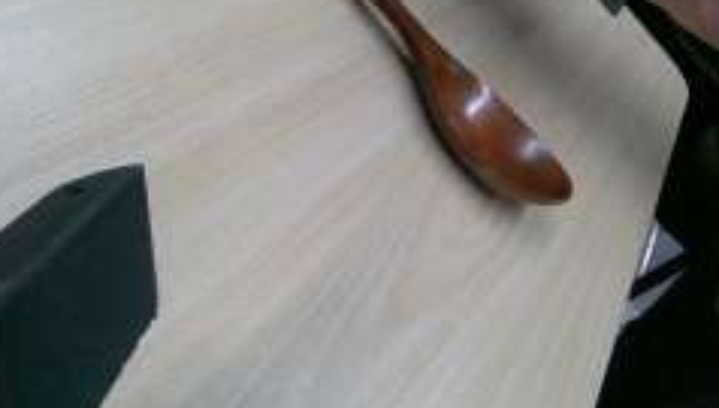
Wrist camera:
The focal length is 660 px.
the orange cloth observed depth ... Not visible
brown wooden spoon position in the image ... (406, 37)
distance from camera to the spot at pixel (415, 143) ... 216 mm
